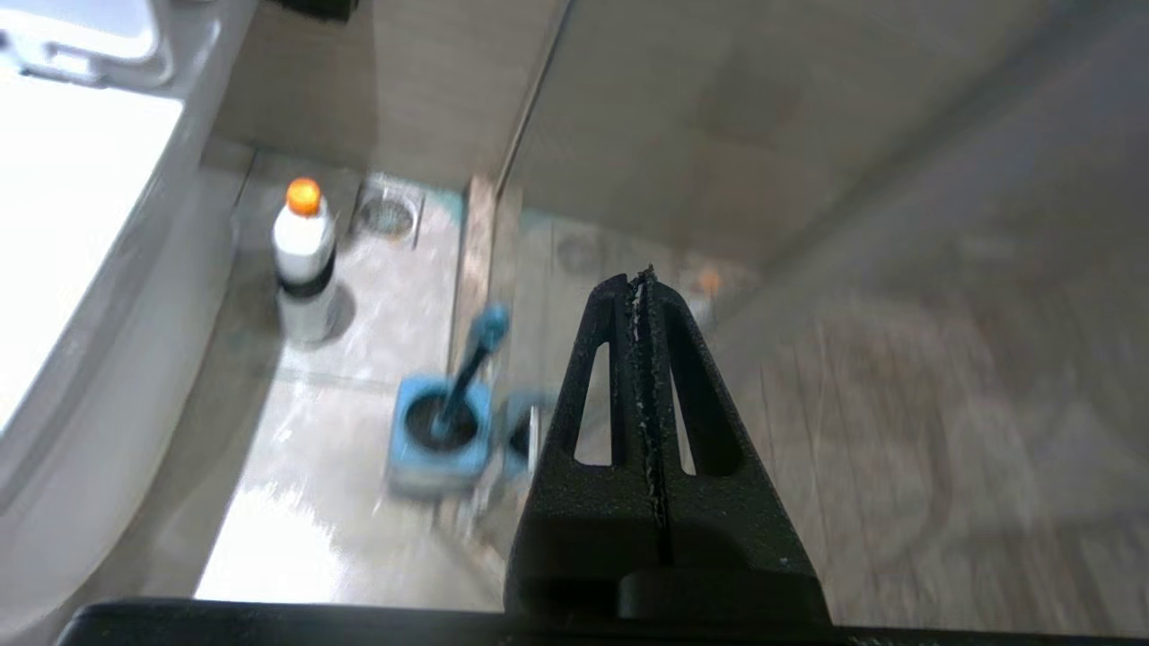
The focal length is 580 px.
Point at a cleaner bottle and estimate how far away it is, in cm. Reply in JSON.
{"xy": [305, 225], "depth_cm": 59.7}
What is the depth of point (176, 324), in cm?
63.8
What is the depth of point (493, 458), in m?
0.610
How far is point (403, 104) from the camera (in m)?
0.823
